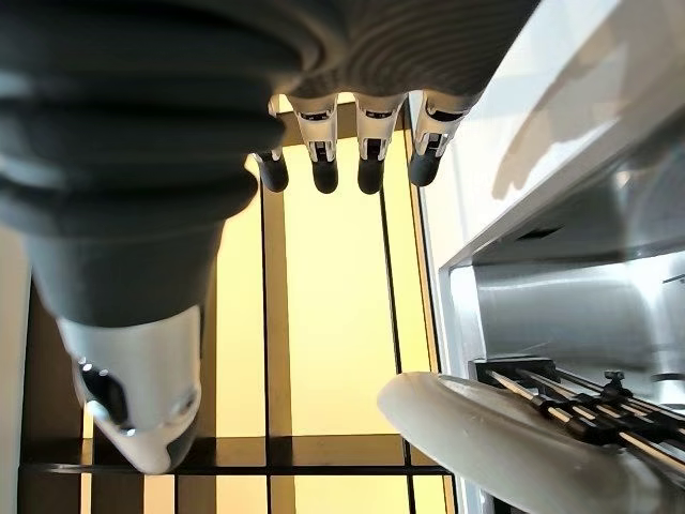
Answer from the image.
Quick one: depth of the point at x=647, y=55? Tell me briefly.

Depth: 10.6 cm.

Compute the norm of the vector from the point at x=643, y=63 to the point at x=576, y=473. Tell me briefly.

15.8 cm

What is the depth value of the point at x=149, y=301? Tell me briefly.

Around 6.0 cm.

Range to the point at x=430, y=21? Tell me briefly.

Depth: 6.4 cm.

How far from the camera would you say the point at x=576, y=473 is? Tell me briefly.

Estimated at 14.4 cm.

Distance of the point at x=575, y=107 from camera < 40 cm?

yes

